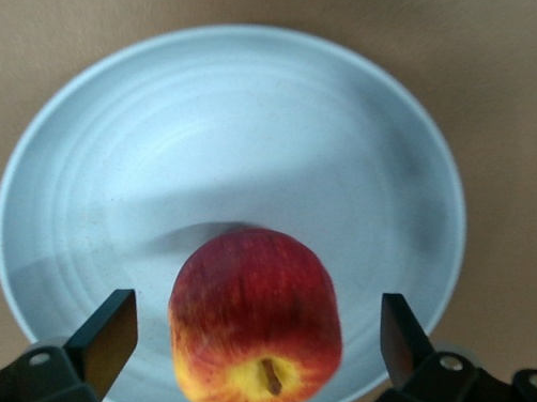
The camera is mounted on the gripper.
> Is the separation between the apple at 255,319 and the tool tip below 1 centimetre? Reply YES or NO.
NO.
